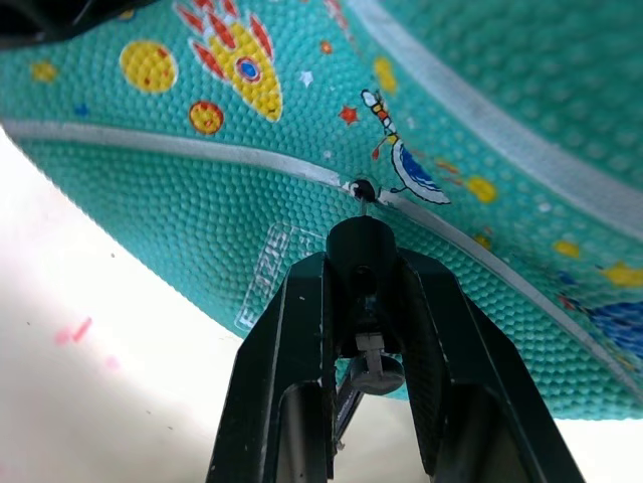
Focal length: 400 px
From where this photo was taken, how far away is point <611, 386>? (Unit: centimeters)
8.5 centimeters
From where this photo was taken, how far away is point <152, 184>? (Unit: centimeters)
10.0 centimeters
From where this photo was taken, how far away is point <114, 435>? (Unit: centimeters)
19.1 centimeters
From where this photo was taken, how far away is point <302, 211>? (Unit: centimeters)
10.6 centimeters
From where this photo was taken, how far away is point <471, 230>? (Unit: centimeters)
9.0 centimeters
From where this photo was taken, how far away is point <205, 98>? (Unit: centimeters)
9.0 centimeters
